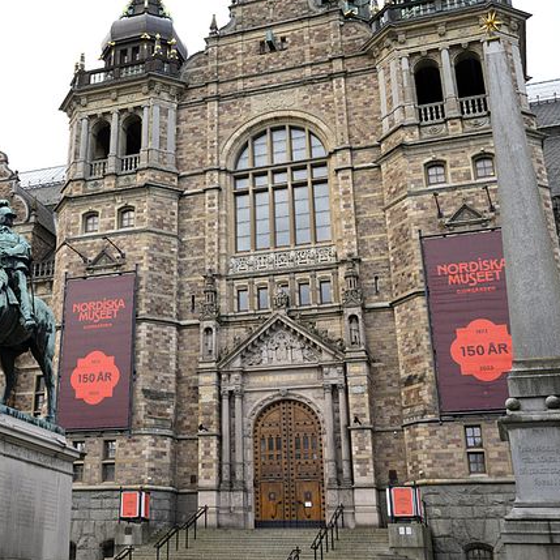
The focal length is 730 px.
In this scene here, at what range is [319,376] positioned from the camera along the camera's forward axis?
23.3m

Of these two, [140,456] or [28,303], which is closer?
[28,303]

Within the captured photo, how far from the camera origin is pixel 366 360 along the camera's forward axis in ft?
74.9

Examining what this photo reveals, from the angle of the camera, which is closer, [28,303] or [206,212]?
[28,303]

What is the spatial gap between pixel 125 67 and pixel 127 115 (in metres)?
2.32

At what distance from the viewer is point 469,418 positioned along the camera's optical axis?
2079 centimetres

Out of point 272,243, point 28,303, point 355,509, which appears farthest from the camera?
point 272,243

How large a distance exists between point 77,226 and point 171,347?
6184mm

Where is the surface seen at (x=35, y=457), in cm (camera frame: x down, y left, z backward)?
(284, 391, -1166)

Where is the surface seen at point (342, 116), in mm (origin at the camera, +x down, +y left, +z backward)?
(-5924, -2273, -26197)

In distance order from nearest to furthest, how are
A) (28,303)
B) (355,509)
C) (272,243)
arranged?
(28,303) → (355,509) → (272,243)

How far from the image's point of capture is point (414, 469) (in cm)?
2117

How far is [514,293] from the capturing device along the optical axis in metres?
11.3

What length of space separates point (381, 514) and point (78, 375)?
10705mm

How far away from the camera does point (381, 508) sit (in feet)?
70.7

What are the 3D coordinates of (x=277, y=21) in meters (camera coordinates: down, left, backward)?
(-10.28, 0.10, -28.46)

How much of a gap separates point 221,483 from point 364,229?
953 cm

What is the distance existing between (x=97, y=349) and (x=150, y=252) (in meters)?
3.83

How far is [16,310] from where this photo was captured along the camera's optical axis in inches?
469

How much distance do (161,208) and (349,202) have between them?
689 cm

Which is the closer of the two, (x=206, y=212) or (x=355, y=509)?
(x=355, y=509)

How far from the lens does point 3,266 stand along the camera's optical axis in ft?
38.7

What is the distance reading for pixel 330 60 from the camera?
2714 centimetres
